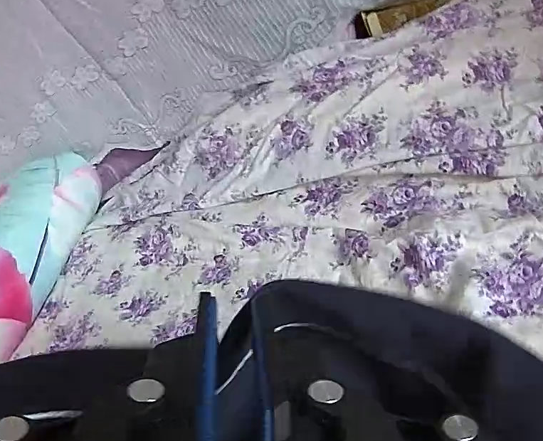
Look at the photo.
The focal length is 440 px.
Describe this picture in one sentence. A dark gripper with round silver-colored fasteners is in front of a rumpled white cloth with purple flowers, with a pale patterned fabric behind it and a soft aqua and pink item on the left.
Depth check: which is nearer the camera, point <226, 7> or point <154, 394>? point <154, 394>
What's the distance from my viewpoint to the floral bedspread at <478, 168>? 14.4 in
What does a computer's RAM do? It temporarily holds the data and programs the computer is currently using.
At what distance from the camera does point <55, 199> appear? 24.0 in
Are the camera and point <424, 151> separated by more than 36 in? no
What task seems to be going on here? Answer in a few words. Possibly tidying or making a bed
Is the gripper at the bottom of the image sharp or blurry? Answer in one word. Blurry
